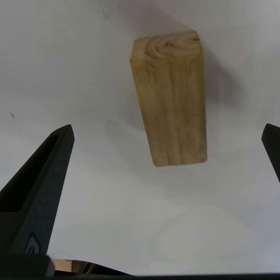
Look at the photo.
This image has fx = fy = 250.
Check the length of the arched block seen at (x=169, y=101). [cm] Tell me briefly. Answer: Best guess, 6.4 cm.
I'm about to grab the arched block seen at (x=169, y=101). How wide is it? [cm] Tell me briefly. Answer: About 2.9 cm across.
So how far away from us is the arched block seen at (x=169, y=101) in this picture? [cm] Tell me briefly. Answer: Around 10.9 cm.
